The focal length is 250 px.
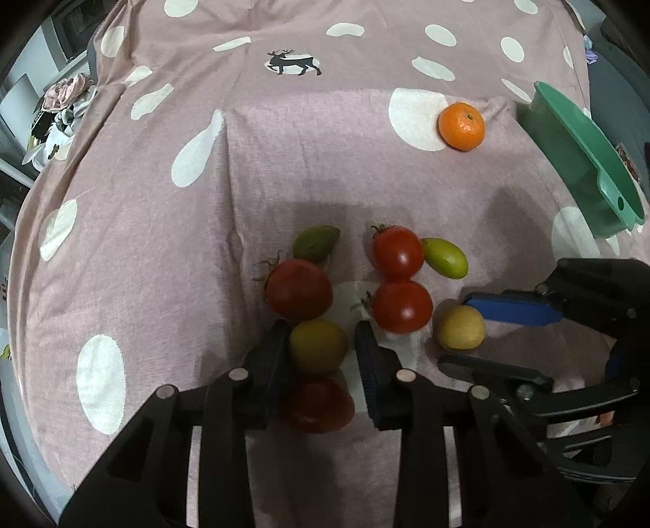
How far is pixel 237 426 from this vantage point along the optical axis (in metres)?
0.056

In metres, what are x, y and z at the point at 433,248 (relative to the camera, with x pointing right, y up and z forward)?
(0.061, 0.010, 0.133)

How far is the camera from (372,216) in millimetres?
154

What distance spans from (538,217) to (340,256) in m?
0.168

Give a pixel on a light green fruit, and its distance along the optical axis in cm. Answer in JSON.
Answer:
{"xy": [444, 257], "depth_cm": 13.0}

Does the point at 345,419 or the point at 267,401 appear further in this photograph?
the point at 345,419

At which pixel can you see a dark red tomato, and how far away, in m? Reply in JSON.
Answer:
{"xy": [318, 403], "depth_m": 0.094}

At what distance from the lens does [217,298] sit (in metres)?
0.102

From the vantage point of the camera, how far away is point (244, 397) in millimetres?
69

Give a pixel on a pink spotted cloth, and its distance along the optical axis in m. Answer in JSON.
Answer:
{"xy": [284, 162], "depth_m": 0.157}

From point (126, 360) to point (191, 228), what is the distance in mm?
97

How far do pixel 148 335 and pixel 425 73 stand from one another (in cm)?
40.7

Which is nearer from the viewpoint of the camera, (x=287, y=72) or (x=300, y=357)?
(x=300, y=357)

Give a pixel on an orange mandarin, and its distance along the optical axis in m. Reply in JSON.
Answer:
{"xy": [462, 126], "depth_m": 0.159}

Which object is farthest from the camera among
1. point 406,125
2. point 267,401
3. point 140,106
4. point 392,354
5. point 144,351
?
point 140,106

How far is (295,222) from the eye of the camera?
0.146 meters

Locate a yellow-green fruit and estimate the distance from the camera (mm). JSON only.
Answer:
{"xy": [317, 351], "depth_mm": 103}

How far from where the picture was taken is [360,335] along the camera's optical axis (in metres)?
0.107

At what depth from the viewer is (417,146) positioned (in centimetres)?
18.2

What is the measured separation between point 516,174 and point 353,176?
15.0 centimetres

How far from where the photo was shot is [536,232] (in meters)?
0.144

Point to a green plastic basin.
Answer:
[585, 158]

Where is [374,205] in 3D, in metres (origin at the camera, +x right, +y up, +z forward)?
(0.032, 0.039, 0.157)
